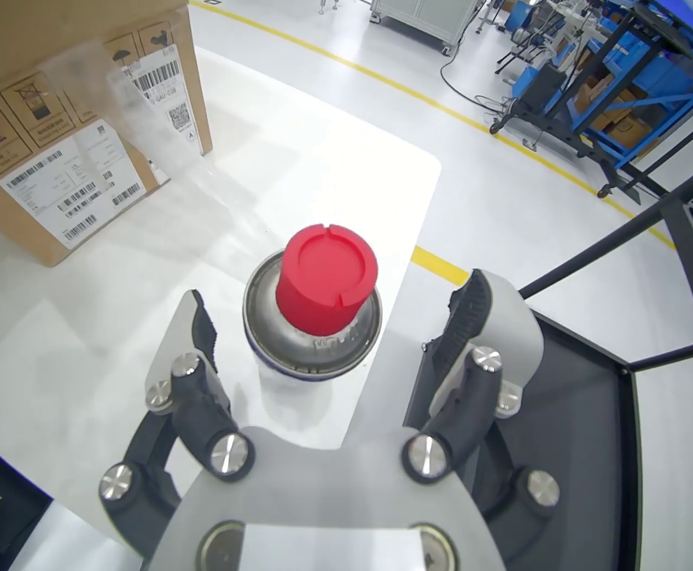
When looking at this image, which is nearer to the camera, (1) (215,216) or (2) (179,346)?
(2) (179,346)

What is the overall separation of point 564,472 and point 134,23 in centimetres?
87.9

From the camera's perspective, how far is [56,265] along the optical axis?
23.7 cm

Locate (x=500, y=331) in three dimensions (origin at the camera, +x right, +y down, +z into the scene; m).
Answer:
(0.048, 0.015, 0.083)

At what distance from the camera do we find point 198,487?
0.052 metres

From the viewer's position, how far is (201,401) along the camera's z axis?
0.069 meters

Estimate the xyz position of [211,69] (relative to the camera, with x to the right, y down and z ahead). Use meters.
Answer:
(-0.238, -0.380, 0.419)

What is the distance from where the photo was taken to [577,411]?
1.808 feet

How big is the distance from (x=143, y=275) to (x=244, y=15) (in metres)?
2.963

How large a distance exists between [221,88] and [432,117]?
188.2 centimetres

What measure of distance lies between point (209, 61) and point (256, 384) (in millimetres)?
555

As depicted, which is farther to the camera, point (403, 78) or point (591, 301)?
point (403, 78)

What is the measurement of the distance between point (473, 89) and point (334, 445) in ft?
9.945

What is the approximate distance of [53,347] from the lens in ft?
0.687

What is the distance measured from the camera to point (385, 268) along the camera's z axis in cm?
32.0

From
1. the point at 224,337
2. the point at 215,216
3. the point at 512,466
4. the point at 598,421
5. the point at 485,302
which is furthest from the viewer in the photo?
the point at 598,421

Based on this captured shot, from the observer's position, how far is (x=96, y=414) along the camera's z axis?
0.200m

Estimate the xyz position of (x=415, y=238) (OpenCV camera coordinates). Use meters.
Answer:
(0.091, -0.063, 0.354)

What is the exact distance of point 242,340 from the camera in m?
0.251

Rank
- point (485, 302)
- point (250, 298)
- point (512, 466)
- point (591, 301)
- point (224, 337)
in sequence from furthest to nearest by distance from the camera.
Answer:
point (591, 301), point (224, 337), point (250, 298), point (485, 302), point (512, 466)

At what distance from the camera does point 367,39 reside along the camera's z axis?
7.419ft

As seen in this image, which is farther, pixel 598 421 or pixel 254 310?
pixel 598 421

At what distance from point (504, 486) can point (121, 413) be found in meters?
0.275
